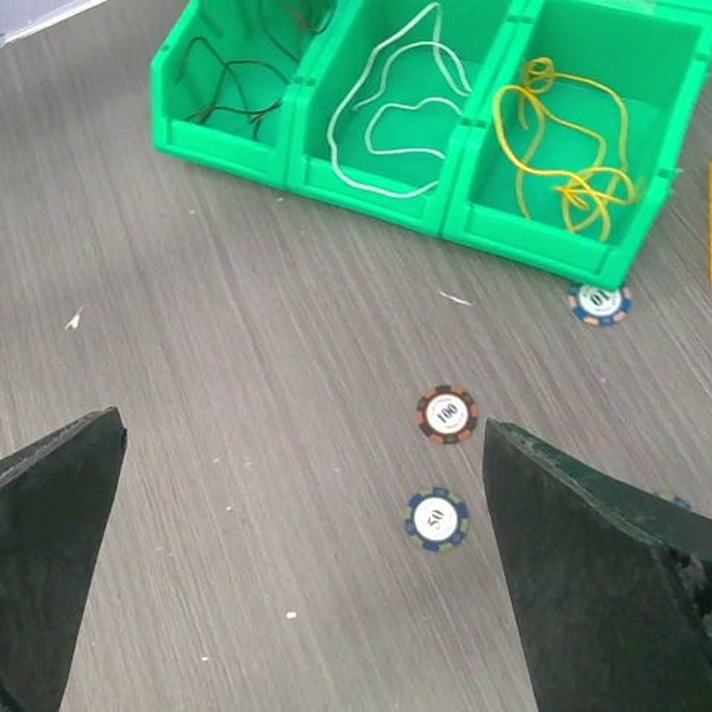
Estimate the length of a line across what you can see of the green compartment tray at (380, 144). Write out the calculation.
Real size ≈ 36.8 cm
Edges: (156, 144), (681, 144)
Apparent size = 681 − 156 = 525 px
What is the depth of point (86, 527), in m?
0.130
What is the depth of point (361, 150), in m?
0.507
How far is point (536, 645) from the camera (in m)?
0.116
